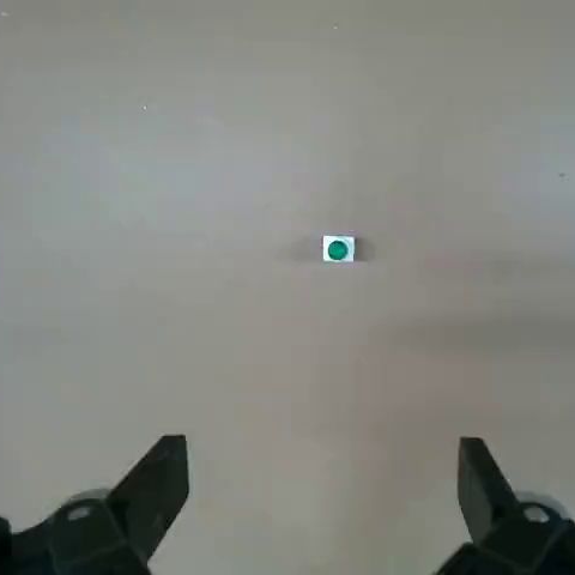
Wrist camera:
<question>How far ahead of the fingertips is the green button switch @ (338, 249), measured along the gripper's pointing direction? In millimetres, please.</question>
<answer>The green button switch @ (338, 249): 409 mm.</answer>
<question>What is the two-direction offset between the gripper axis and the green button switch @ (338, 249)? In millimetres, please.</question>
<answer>It's 13 mm left and 52 mm up in the gripper's frame.</answer>
